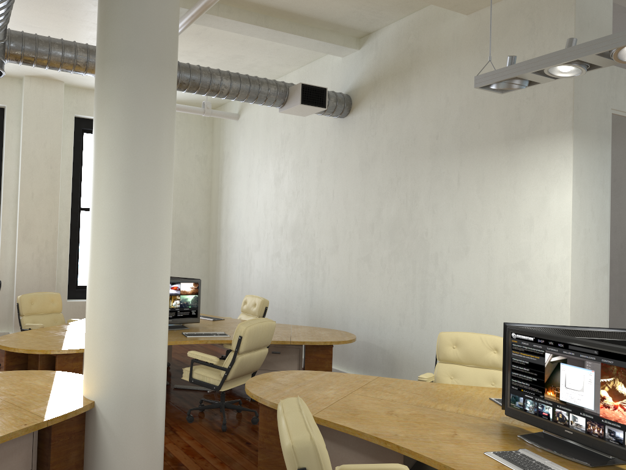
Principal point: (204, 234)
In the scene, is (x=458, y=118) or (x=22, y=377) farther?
(x=458, y=118)

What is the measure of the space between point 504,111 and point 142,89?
3.75 m

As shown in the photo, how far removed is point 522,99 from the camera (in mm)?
4981

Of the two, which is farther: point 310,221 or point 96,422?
point 310,221

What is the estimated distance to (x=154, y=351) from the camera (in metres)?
3.26

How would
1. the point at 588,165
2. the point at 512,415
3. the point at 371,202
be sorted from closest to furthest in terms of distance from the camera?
the point at 512,415
the point at 588,165
the point at 371,202

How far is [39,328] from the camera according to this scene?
5817mm

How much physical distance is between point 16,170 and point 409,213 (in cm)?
638

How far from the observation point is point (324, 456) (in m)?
1.97

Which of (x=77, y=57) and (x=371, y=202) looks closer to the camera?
(x=77, y=57)

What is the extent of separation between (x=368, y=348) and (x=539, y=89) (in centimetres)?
338

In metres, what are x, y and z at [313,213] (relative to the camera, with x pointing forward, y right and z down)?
(7.75, 1.56, -0.31)

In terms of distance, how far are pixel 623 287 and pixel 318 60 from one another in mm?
5860

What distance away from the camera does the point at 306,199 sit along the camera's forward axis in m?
7.92

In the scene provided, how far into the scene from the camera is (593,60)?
3280mm

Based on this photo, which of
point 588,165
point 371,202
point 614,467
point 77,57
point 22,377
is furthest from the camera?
point 371,202

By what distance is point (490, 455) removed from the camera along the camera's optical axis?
2538 mm

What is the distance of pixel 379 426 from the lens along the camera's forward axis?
2.93 m

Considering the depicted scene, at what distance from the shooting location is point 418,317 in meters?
5.97

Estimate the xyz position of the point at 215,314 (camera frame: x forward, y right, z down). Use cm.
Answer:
(1042, 21, 153)

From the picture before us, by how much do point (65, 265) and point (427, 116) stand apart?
6356 mm

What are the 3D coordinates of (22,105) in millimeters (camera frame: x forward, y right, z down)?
(9144, -3076, -2181)

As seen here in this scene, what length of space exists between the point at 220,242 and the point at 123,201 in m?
7.20
